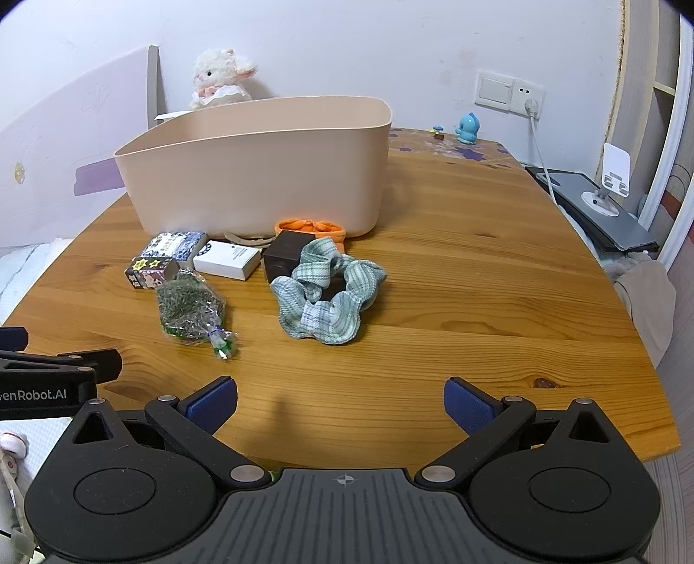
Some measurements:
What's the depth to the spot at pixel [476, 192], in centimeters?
The depth is 42.5 cm.
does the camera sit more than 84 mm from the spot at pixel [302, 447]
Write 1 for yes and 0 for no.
1
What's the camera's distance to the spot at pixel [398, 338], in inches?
Approximately 9.4 in.
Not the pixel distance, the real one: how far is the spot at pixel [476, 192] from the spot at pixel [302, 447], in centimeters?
They're about 41.1 cm apart.
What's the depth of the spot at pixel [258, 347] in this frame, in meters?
It's about 0.231 m away.
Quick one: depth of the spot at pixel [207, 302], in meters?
I'd estimate 0.237 m.
